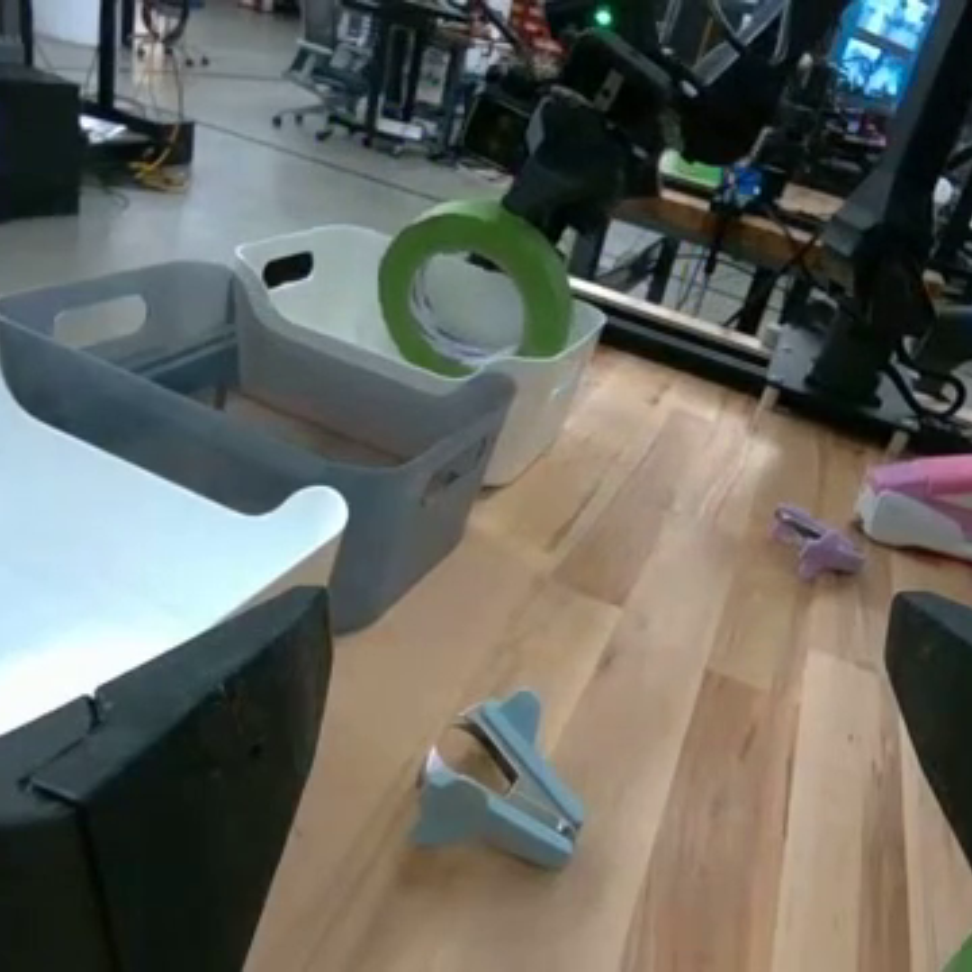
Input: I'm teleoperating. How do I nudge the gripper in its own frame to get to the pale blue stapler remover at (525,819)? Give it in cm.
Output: left: 1.4 cm, down: 13.4 cm, forward: 12.6 cm
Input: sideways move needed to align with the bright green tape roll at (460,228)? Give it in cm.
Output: left: 5.3 cm
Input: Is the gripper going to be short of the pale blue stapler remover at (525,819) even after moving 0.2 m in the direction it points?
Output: no
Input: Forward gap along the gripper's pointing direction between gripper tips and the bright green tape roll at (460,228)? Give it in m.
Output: roughly 0.404 m
